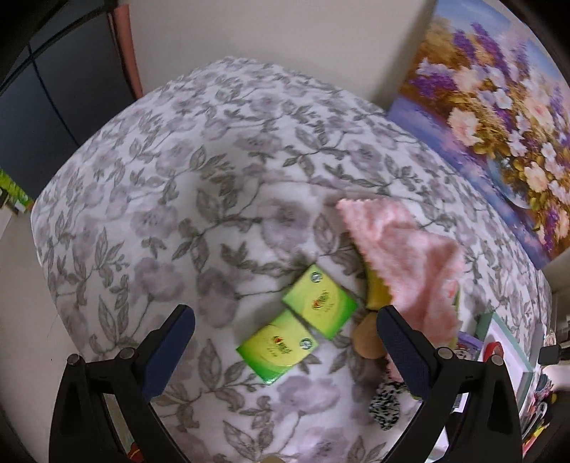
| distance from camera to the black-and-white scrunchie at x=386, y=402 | 0.154 meters |
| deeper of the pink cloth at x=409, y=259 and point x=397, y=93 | Point x=397, y=93 |
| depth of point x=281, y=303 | 0.224 meters |
